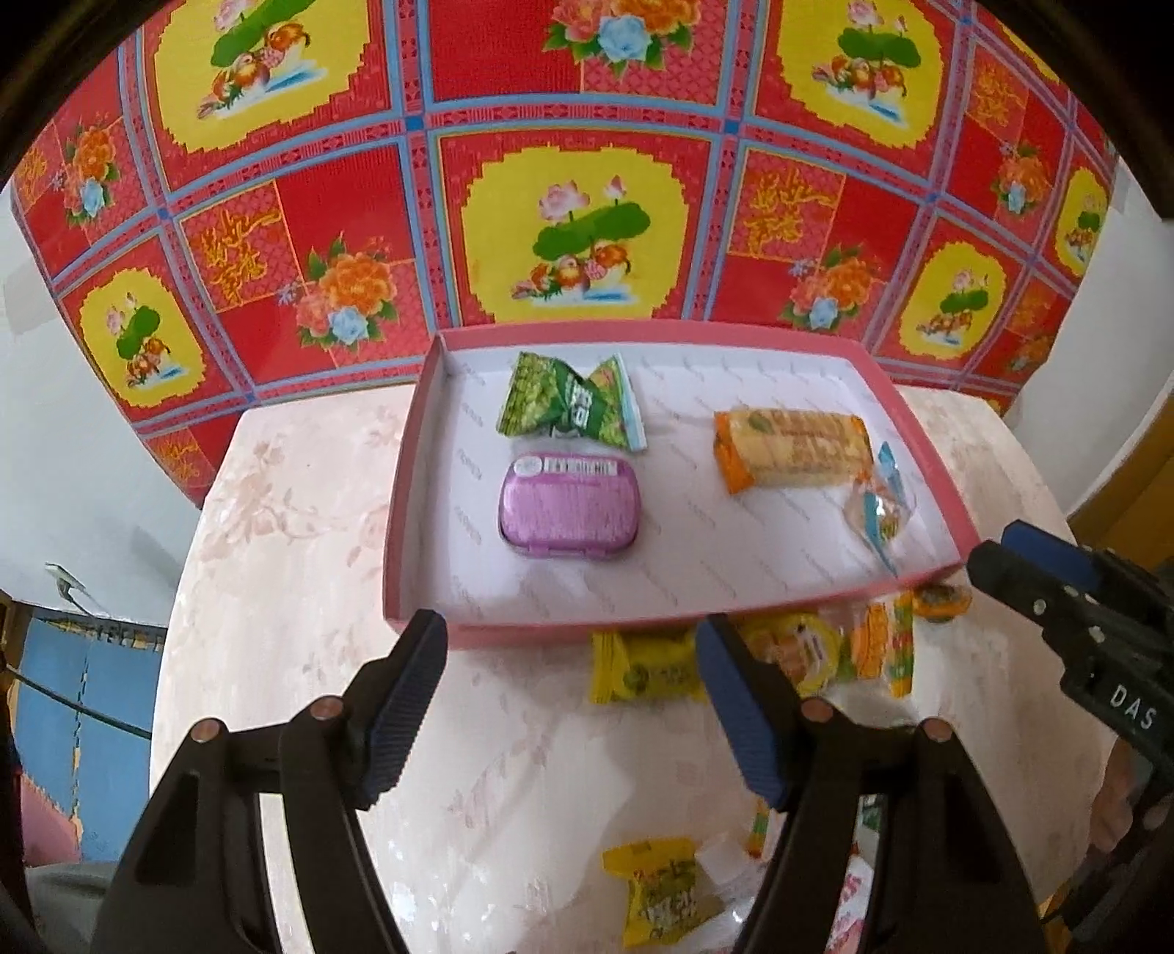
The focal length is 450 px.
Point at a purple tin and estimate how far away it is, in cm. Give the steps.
Position in the image: (567, 503)
Endpoints: (499, 502), (640, 507)
Size in the image = sqrt((640 - 499)^2 + (507 - 502)^2) = 141 px
Actual size ≈ 5.9 cm
Distance from the camera = focal length * actual size / size in the image = 450 * 5.9 / 141 = 18.8 cm
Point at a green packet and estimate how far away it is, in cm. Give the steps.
Position in the image: (566, 404)
Endpoints: (507, 390), (636, 405)
Size in the image = sqrt((636 - 507)^2 + (405 - 390)^2) = 130 px
Actual size ≈ 6.5 cm
Distance from the camera = focal length * actual size / size in the image = 450 * 6.5 / 130 = 22.5 cm
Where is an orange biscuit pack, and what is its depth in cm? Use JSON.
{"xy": [797, 448], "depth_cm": 20.2}
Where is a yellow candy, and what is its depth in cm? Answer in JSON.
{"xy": [646, 668], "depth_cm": 14.3}
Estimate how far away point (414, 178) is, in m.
0.162
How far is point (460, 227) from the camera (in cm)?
18.9
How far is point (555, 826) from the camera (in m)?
0.128
